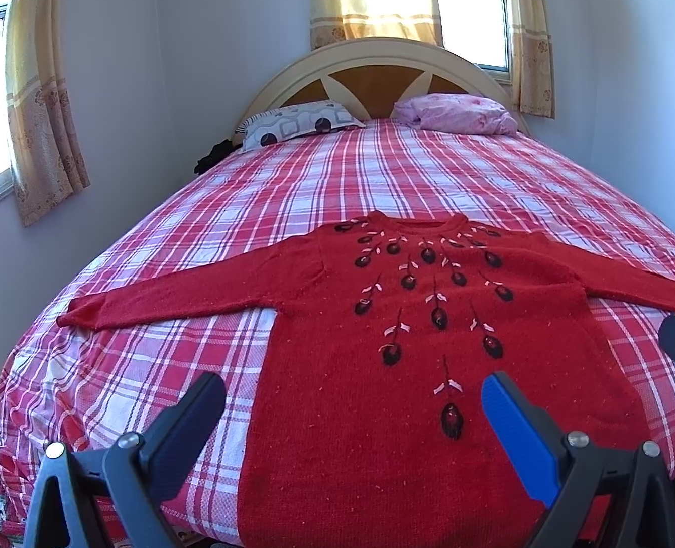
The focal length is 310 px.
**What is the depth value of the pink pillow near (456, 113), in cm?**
124.2

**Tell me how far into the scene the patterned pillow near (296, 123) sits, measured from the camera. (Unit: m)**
1.356

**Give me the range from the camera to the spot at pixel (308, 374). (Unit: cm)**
27.5

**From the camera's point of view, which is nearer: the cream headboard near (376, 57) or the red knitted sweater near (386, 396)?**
red knitted sweater

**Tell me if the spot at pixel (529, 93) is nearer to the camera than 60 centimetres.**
No

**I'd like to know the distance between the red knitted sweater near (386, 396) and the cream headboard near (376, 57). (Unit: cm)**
187.6

